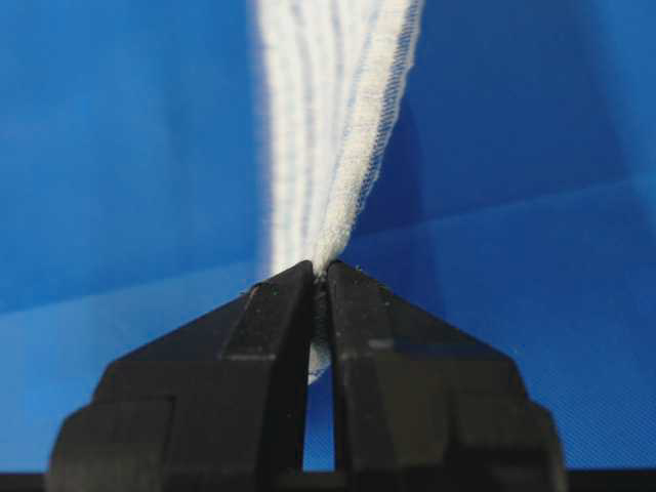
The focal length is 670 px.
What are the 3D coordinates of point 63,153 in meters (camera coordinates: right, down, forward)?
(-0.143, -0.056, 0.366)

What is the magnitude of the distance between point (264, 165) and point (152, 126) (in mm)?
73

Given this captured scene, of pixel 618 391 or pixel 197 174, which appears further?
pixel 197 174

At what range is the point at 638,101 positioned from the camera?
28.9 cm

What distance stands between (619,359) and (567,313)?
2.6 cm

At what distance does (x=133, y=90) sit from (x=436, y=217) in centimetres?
18.7

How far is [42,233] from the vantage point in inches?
13.84

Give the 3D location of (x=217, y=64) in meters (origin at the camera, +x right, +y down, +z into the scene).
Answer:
(-0.057, -0.103, 0.358)

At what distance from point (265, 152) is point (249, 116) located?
25 millimetres

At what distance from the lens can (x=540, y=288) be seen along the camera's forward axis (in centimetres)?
27.2

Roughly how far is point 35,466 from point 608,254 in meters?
0.268

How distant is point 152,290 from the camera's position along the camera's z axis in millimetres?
321

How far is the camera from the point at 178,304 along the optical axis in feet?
1.032

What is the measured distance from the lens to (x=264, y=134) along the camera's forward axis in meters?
0.333

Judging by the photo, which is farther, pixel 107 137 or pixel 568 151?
pixel 107 137

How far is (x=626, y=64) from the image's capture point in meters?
0.297

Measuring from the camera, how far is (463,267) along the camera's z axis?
0.284 m

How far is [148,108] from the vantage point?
0.361 meters

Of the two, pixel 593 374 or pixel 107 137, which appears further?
pixel 107 137

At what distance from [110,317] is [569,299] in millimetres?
210

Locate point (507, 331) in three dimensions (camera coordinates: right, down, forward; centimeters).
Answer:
(7.5, 3.1, 27.0)
